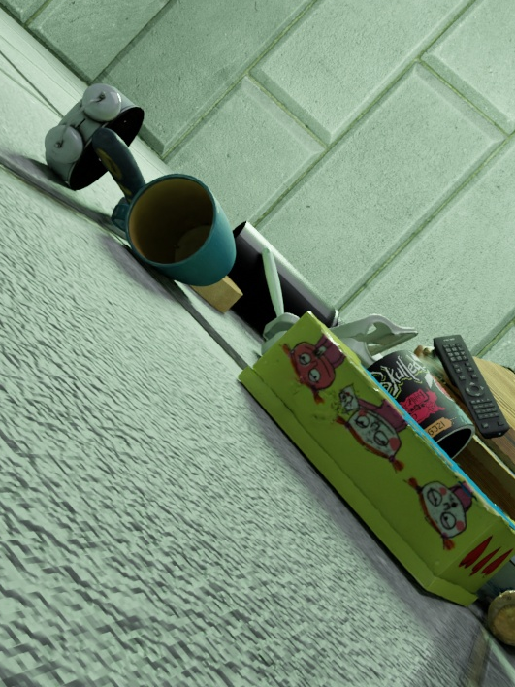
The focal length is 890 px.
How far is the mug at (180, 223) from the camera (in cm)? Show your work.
Edges: (184, 174), (184, 284)
Actual size ≈ 10.0 cm
Size in the image = 284 - 174 = 110 px
Distance = focal length × actual size / size in the image = 890 × 10.0 / 110 = 80.9 cm
